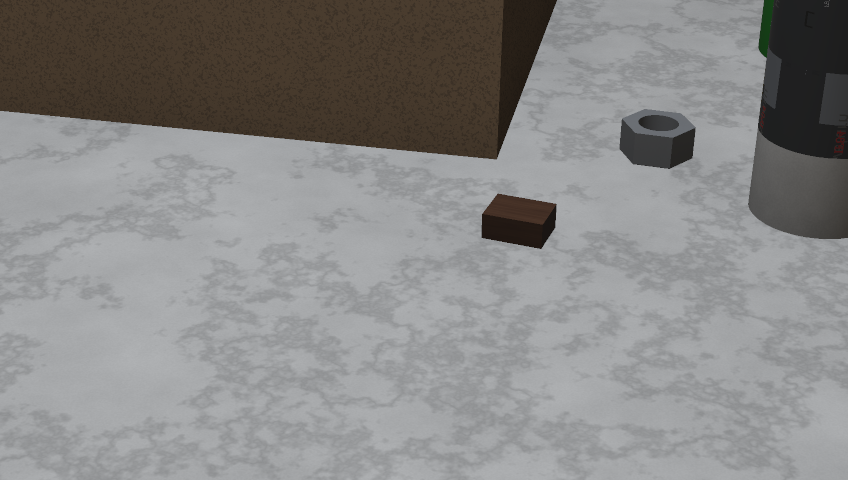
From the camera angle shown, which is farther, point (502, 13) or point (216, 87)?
point (216, 87)

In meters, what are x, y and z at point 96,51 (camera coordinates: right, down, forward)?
(-0.167, -0.096, 0.783)

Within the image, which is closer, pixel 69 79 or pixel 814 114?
pixel 814 114

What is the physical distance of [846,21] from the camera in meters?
0.65

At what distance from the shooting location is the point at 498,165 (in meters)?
0.76

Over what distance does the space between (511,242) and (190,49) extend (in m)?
0.20

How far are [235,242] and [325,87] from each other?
11.9 cm

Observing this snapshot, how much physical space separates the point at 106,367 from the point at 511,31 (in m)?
0.29

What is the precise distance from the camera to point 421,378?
1.929 ft

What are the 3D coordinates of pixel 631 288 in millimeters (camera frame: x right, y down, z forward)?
(88, 21, 653)

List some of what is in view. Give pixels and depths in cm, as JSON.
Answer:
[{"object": "block", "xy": [519, 221], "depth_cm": 68.1}]

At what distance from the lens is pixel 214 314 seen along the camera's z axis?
628 mm

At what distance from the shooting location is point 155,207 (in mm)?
713

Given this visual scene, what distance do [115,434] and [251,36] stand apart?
272mm

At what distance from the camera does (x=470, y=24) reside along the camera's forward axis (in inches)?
29.00

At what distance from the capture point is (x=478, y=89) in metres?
0.75

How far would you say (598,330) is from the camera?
0.62m

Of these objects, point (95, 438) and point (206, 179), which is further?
point (206, 179)
